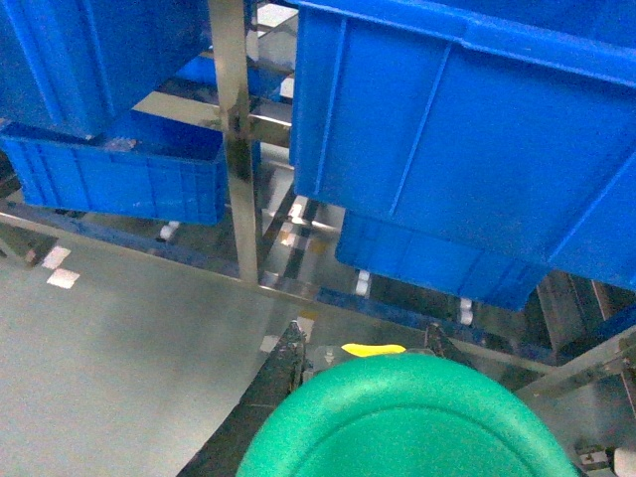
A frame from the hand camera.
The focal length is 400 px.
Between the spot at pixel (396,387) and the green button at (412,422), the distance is 0.6 cm.
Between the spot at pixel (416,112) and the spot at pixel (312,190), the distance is 11.3 cm.
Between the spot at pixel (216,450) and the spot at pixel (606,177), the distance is 30.5 cm.
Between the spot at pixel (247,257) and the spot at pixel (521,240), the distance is 51.2 cm.
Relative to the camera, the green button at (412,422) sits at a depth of 6.0 cm.
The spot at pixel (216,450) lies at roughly 6.1 cm from the camera.
